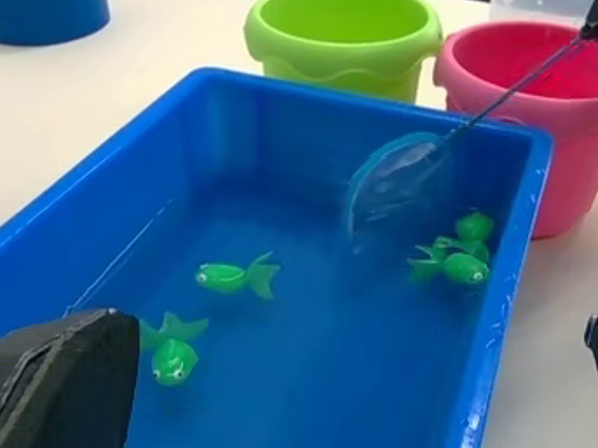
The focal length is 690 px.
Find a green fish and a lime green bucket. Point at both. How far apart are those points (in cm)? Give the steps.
Green fish: pixel (217, 278), depth ≈ 31.8 cm
Lime green bucket: pixel (349, 51), depth ≈ 35.4 cm
Gap across the image ≈ 13.2 cm
Depth gap = 35.4 - 31.8 = 3.6 cm
Total distance = √(gap across the image² + depth gap²) = √(13.2² + 3.6²) = 13.7 cm
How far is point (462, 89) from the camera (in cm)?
33.0
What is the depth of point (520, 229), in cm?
25.3
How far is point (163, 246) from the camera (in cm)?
33.7
